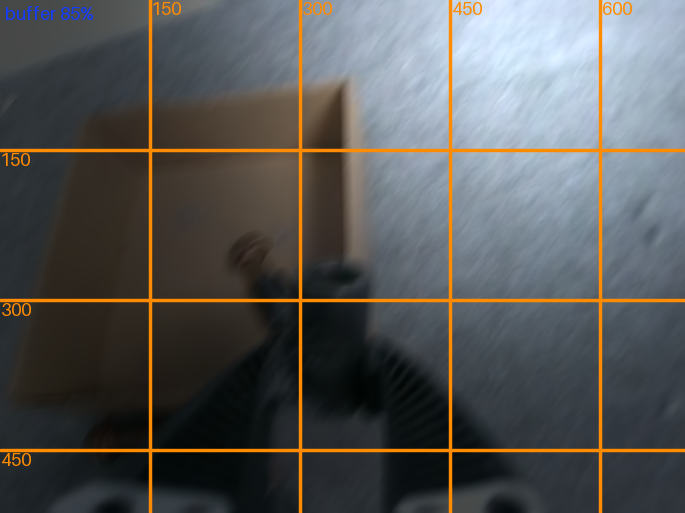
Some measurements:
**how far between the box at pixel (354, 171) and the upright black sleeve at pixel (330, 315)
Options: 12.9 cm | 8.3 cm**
12.9 cm

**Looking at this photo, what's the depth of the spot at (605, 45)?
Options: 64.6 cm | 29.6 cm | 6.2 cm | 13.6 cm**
29.6 cm

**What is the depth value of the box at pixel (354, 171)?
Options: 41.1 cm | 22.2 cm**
22.2 cm

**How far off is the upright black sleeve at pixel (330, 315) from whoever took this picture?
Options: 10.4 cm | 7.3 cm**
10.4 cm

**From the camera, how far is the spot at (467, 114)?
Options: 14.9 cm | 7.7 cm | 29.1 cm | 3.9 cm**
29.1 cm

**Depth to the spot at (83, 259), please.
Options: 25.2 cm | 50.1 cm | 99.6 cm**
25.2 cm

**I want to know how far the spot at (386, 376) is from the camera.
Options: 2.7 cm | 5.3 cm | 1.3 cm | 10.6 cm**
10.6 cm

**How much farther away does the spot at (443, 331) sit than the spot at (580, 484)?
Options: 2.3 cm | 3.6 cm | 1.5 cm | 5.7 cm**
3.6 cm

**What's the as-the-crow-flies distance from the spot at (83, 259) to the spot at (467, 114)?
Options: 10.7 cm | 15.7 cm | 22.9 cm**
22.9 cm

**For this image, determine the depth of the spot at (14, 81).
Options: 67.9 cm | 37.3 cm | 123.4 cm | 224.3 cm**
37.3 cm

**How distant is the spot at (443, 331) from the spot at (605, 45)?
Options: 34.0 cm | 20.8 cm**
20.8 cm

